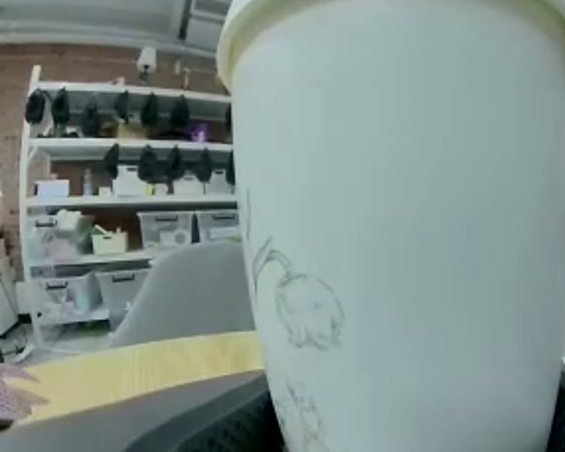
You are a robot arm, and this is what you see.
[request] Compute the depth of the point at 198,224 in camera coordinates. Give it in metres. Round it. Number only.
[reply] 2.6
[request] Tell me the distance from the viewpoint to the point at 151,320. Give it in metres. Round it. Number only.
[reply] 0.6
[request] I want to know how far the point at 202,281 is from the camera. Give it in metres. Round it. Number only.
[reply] 0.7
